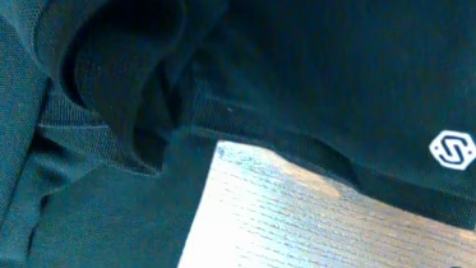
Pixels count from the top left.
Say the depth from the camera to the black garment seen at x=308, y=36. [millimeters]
Looks like 171 millimeters.
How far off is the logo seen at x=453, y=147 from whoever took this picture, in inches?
Looks like 7.1 inches.
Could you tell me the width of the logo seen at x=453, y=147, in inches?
0.7 inches wide.
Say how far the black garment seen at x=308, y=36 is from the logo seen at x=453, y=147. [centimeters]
My estimate is 8.0 centimeters.
